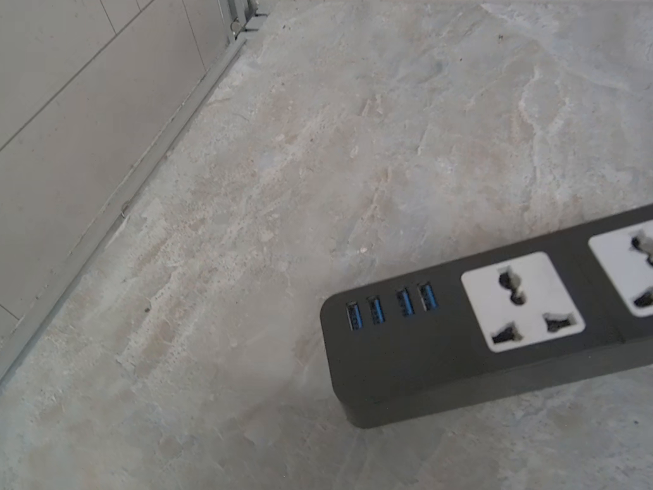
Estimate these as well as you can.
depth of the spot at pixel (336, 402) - 18.7 cm
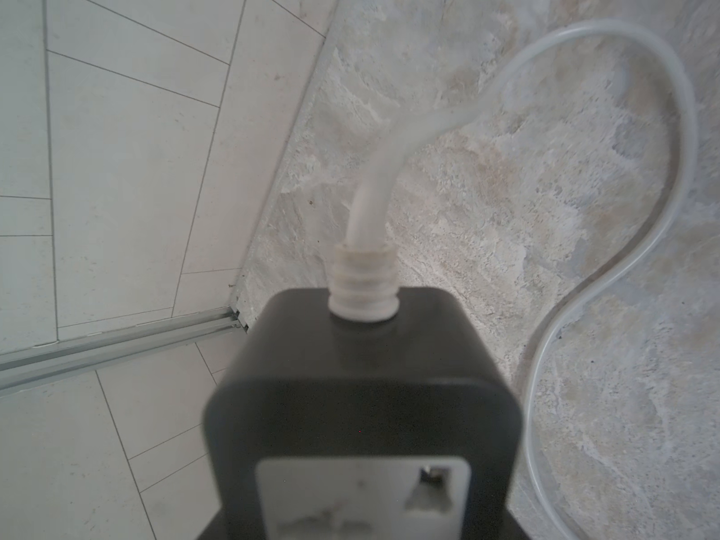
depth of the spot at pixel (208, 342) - 43.0 cm
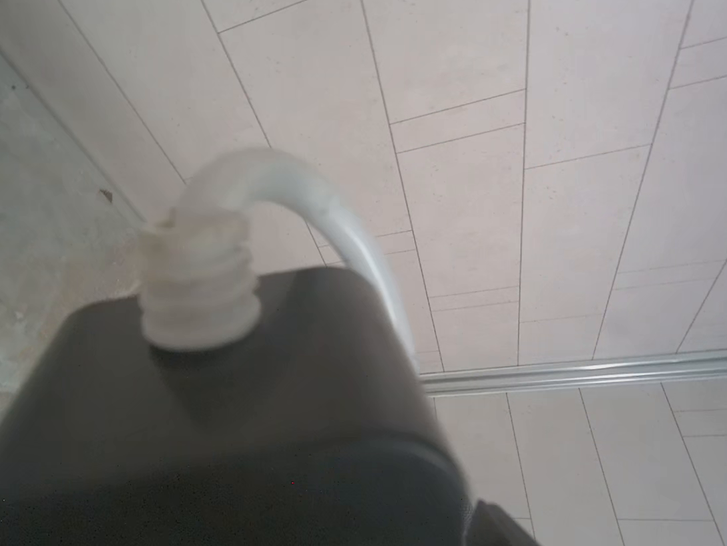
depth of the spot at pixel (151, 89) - 43.4 cm
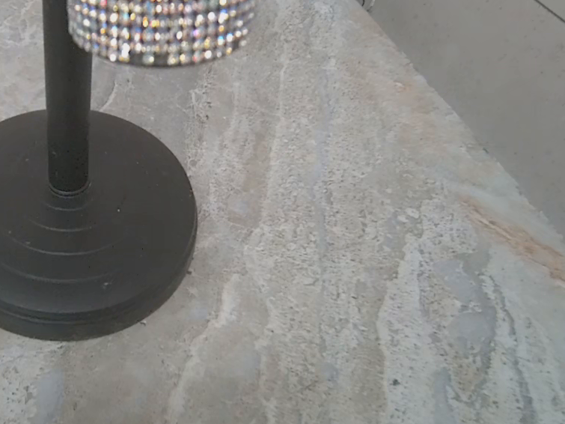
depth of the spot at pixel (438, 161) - 31.0 cm
